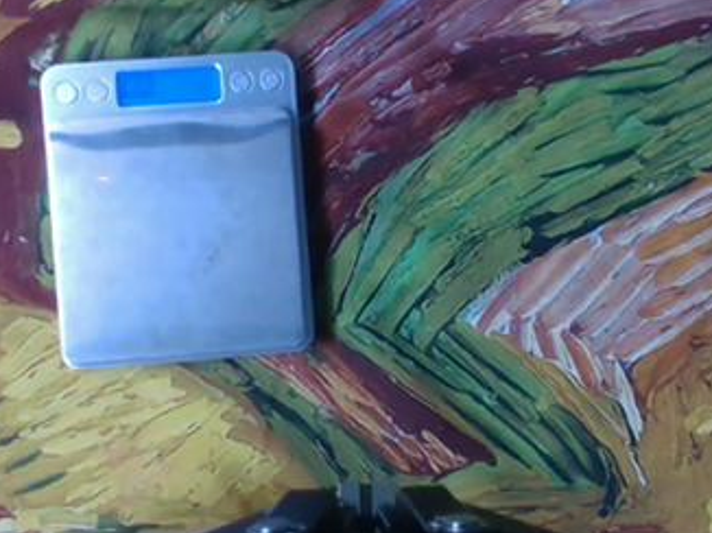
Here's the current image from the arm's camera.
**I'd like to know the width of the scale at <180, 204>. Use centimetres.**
10.1 centimetres

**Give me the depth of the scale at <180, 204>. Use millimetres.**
394 millimetres

